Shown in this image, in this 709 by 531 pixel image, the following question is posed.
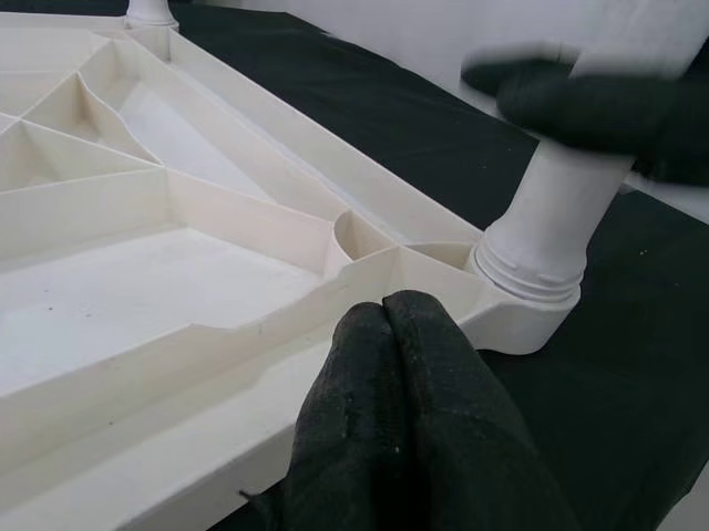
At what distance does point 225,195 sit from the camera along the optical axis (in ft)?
0.68

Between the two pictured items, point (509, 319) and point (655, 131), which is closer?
point (655, 131)

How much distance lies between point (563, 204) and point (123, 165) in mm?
195

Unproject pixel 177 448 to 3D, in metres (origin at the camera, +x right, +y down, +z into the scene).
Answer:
(-0.053, 0.056, 0.136)

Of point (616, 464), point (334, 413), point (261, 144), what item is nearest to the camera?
point (334, 413)

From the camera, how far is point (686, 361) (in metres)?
0.25

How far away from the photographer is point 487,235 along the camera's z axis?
0.623 ft

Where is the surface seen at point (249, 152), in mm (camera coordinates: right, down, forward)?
(-61, -66, 266)

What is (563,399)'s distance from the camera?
0.660ft

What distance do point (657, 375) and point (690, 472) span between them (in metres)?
0.05

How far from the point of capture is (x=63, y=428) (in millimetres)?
127

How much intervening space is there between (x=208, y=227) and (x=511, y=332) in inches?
5.85

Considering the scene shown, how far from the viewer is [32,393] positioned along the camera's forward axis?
0.12 m

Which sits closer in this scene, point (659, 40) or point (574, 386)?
point (659, 40)

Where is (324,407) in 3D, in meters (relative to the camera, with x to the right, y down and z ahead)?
(-0.004, 0.021, 0.066)

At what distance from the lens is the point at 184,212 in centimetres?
22.1

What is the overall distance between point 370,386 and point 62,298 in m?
0.16

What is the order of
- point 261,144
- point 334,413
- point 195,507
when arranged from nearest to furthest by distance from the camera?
point 334,413, point 195,507, point 261,144

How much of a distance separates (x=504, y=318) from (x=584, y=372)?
0.07 m

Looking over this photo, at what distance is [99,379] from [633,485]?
0.20 meters

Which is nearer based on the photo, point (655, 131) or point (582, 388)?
point (655, 131)

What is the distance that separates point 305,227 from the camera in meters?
0.20

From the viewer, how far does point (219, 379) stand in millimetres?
157
